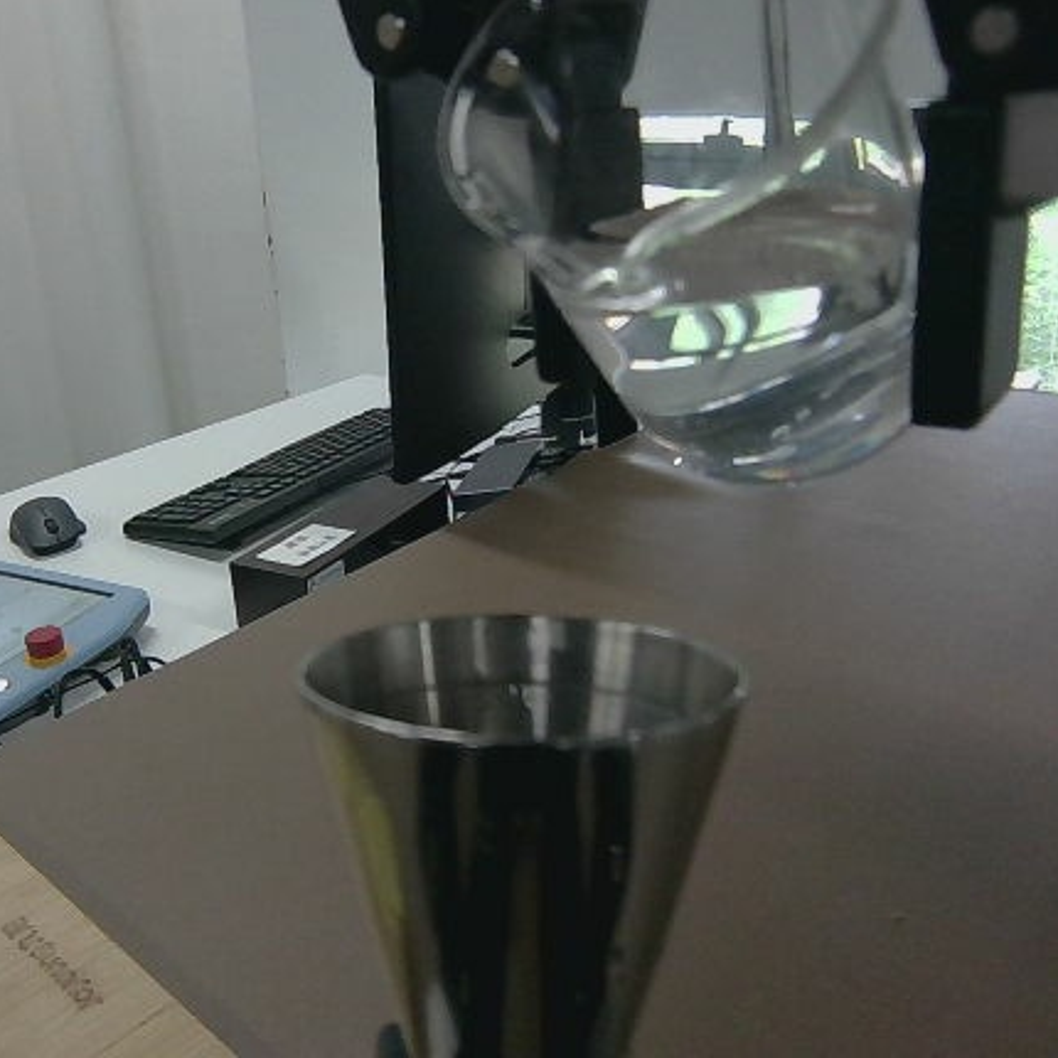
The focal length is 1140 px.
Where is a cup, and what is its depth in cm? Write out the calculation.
Location: (672, 116)
Opposite edges: (475, 220), (920, 165)
Size in pixels = √((920 − 475)² + (220 − 165)²) = 448 px
True size ≈ 5.4 cm
Distance = focal length × true size ÷ size in pixels = 1140 × 5.4 ÷ 448 = 13.7 cm
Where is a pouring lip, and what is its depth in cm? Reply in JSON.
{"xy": [722, 707], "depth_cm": 19.3}
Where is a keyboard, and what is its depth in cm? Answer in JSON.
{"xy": [252, 498], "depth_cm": 121.6}
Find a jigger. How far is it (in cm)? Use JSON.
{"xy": [525, 761], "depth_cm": 14.7}
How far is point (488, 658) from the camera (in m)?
0.240
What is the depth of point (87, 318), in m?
2.620
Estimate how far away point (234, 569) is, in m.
0.957
